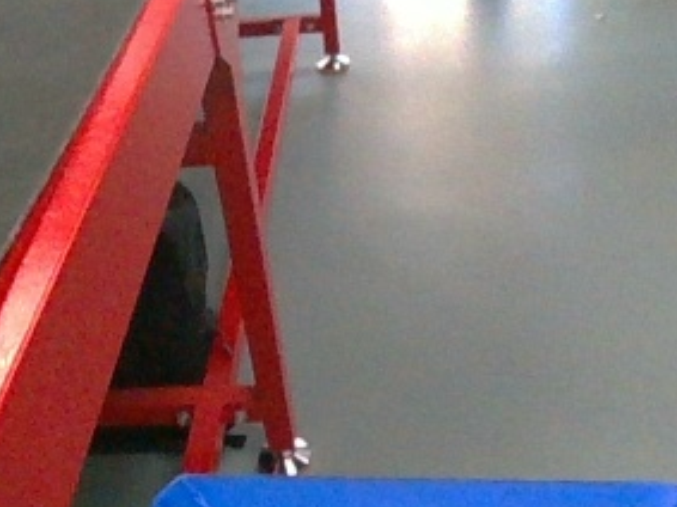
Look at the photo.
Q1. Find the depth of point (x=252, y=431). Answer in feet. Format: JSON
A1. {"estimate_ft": 5.1}

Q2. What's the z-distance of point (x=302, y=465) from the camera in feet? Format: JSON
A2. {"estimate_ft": 4.8}

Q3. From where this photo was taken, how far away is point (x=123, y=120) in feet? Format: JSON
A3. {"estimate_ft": 2.2}

